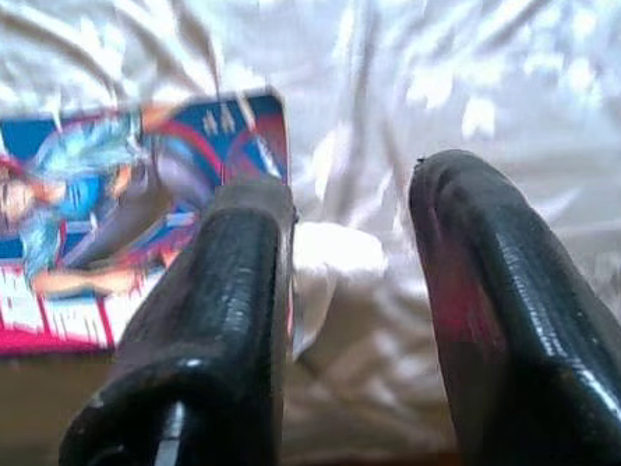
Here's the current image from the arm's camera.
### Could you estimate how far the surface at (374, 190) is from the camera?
352 millimetres

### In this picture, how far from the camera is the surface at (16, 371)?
332 millimetres

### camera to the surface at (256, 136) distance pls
346 millimetres

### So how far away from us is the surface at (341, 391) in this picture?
332 millimetres

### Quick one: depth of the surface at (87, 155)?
359 millimetres

